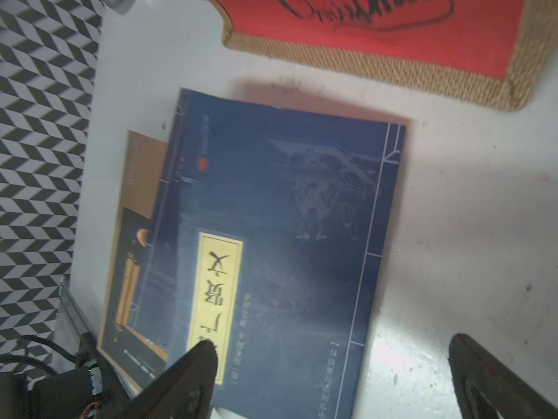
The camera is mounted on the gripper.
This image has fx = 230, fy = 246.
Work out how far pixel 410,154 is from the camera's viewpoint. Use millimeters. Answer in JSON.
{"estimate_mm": 124}
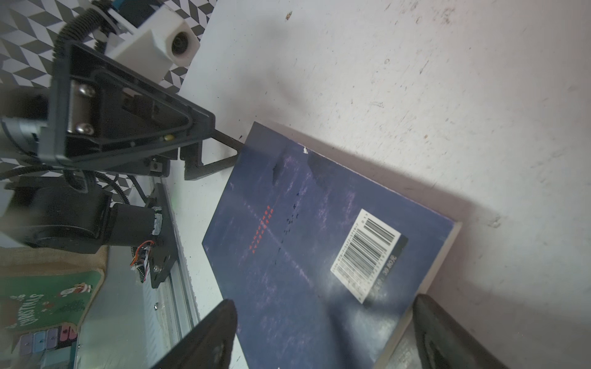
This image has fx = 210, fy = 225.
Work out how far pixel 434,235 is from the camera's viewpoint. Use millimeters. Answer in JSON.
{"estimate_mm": 90}
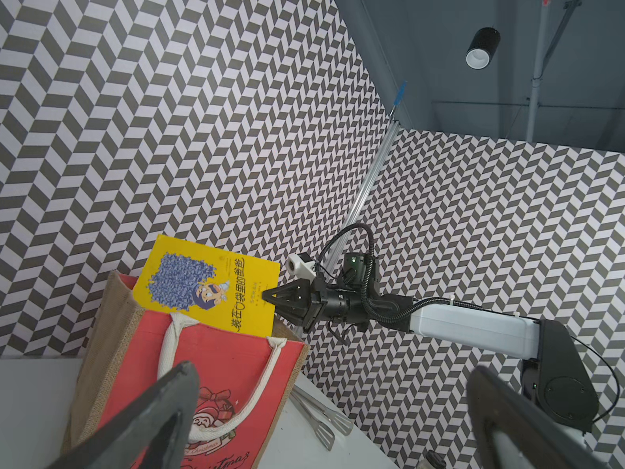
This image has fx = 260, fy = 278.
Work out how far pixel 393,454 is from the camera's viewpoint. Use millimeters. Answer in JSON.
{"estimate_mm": 729}
